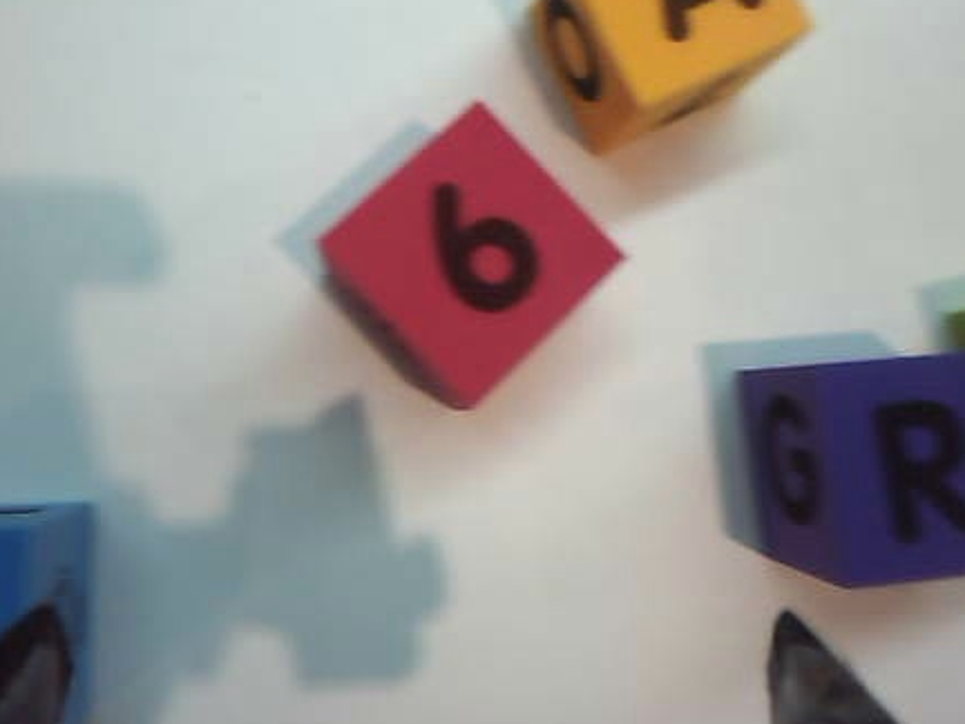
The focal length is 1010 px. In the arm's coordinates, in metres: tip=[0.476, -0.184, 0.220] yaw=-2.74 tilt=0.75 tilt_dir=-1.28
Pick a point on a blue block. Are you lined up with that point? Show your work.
Blue block: at (892, 463)
Spot straight below the gripper: (397, 545)
Gap right in the picture: about 0.111 m
Gap up in the picture: about 0.023 m
Picture right, in the arm's axes = (cos(yaw), sin(yaw)) = (cos(-2.74), sin(-2.74)) = (-0.920, -0.391)
Picture up, in the arm's axes = (-sin(yaw), cos(yaw)) = (0.391, -0.920)
Move = gap right * picture right + gap up * picture up = 0.111 * (-0.920, -0.391) + 0.023 * (0.391, -0.920) = (-0.093, -0.065) m
Goal = tip + move = (0.476, -0.184) + (-0.093, -0.065) = (0.383, -0.249) m
Length of the move = sqrt((-0.093)^2 + (-0.065)^2) = 0.113 m
Lined up (within 0.02 m)? 0.113 >= 0.02, so no
